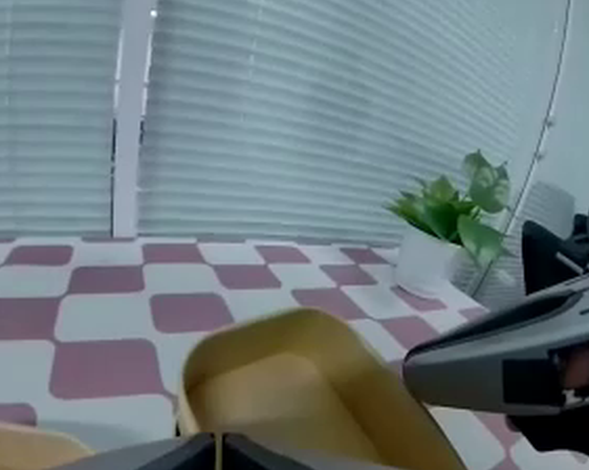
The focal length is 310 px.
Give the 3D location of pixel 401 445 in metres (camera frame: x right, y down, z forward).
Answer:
(0.062, 0.108, 0.147)

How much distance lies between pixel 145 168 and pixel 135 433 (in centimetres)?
37.6

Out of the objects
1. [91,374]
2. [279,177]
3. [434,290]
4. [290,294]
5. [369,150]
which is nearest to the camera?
[91,374]

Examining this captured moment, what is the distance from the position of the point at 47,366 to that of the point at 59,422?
0.186 ft

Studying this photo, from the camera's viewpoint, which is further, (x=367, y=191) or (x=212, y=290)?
(x=367, y=191)

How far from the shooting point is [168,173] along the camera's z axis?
1.481 ft

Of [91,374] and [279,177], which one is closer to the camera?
[91,374]

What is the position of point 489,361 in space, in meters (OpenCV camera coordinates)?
(0.082, 0.048, 0.119)

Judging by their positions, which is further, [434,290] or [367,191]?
[367,191]

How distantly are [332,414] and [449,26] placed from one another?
2.445 ft

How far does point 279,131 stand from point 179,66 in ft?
0.61

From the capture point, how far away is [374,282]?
0.49m

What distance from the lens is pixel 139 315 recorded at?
0.884 ft

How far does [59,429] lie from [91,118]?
386 millimetres

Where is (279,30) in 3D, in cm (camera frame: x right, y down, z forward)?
(-1.0, -31.1, 45.3)

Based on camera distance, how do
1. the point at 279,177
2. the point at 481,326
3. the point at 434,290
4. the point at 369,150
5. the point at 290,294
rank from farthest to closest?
the point at 369,150
the point at 279,177
the point at 434,290
the point at 290,294
the point at 481,326

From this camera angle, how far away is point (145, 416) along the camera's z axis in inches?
6.80

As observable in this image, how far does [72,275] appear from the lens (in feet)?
0.96

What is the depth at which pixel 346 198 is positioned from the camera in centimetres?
63.2

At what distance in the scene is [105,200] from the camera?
0.41 metres

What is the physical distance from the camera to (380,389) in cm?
15.7

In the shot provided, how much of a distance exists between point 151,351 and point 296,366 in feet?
0.45

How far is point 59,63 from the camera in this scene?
31.8 cm
